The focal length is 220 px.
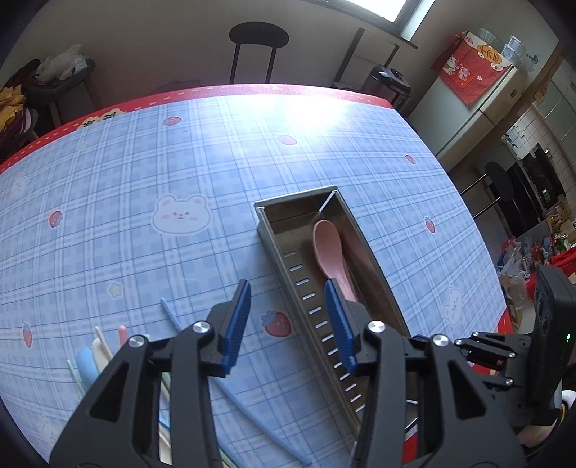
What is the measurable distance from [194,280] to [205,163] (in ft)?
0.487

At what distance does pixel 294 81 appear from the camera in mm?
1123

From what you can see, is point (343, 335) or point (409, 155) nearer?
point (343, 335)

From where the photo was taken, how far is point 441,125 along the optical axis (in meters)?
1.270

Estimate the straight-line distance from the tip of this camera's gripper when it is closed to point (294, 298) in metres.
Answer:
0.051

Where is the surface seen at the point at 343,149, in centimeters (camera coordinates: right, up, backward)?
(9.2, 13.5, -34.3)

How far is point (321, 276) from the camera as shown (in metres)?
0.233

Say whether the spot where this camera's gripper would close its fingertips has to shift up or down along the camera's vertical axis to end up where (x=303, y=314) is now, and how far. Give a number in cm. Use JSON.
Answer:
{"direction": "down", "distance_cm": 3.2}

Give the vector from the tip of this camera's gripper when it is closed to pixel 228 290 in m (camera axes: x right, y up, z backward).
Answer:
(-0.057, -0.022, -0.072)

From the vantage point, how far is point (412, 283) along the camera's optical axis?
263 millimetres

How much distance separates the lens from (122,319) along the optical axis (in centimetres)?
15.7

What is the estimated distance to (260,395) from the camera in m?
0.164

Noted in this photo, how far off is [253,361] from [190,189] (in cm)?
19.6

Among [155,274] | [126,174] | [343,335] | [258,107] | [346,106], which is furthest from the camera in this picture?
[346,106]

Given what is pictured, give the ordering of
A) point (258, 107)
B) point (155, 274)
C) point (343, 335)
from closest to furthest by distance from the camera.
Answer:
point (343, 335) < point (155, 274) < point (258, 107)

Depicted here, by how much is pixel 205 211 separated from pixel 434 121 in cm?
186.7

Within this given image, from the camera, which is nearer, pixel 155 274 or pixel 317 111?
pixel 155 274

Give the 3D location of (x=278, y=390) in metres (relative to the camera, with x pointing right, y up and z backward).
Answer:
(-0.009, -0.149, -0.170)

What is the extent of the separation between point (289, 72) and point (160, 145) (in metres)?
1.147

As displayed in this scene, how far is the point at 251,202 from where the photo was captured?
0.252 m

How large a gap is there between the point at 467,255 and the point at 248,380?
1.407 feet

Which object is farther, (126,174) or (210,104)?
(210,104)

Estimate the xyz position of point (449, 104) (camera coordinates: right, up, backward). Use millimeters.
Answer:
(1218, 955, -1136)

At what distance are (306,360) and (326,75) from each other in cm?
147.6

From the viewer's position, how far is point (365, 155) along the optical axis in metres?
0.355

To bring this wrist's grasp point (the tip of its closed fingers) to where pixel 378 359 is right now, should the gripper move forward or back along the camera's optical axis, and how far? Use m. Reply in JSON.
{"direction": "back", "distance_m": 0.068}

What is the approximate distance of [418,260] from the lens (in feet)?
0.932
